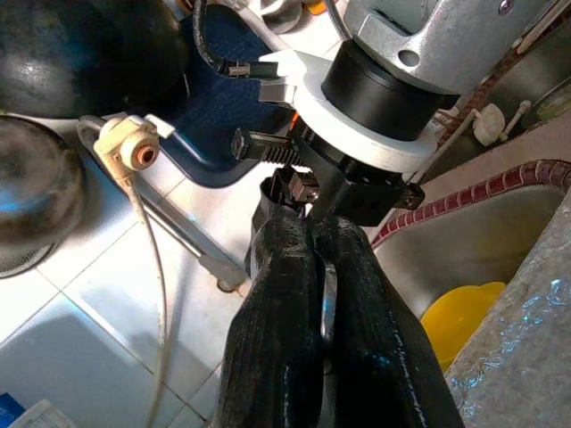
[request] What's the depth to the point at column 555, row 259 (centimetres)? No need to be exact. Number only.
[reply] 16
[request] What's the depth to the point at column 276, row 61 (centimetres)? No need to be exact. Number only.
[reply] 16
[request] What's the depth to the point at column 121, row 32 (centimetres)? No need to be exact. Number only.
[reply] 45
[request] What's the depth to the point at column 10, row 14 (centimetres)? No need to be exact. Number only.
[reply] 39
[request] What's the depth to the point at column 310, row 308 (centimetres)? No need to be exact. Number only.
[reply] 6
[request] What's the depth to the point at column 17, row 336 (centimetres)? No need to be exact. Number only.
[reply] 47
